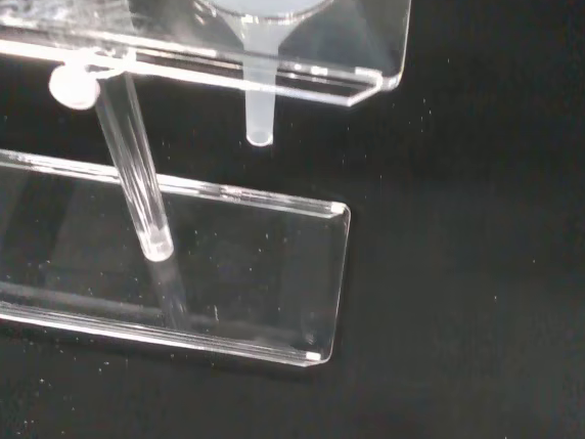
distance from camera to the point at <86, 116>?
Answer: It's roughly 15.4 inches from the lens.
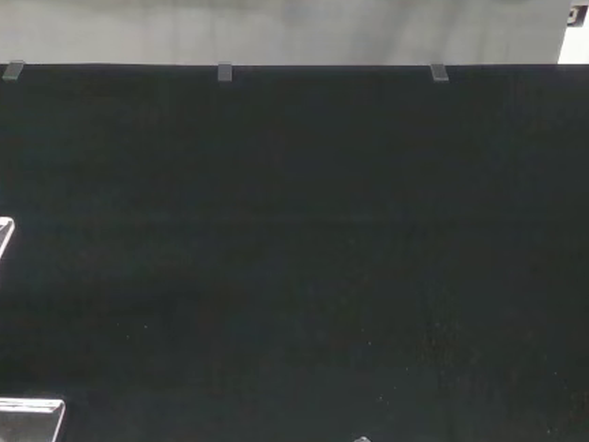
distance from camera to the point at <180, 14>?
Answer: It's roughly 54.0 inches from the lens.
